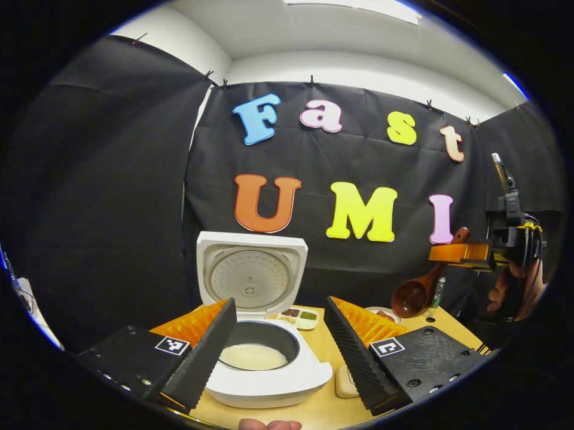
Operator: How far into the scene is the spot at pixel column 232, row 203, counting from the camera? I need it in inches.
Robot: The spot at pixel column 232, row 203 sits about 34.1 in away.
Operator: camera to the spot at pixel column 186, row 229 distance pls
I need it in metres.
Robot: It's 0.859 m away.
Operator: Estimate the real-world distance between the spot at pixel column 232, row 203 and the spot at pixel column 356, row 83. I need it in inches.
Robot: About 43.2 in apart.
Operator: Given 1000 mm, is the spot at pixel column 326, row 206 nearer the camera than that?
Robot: Yes
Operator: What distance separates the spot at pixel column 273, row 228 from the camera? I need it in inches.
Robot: Its depth is about 33.5 in.
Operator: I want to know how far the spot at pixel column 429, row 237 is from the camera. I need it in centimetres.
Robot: Maybe 74.6 cm.
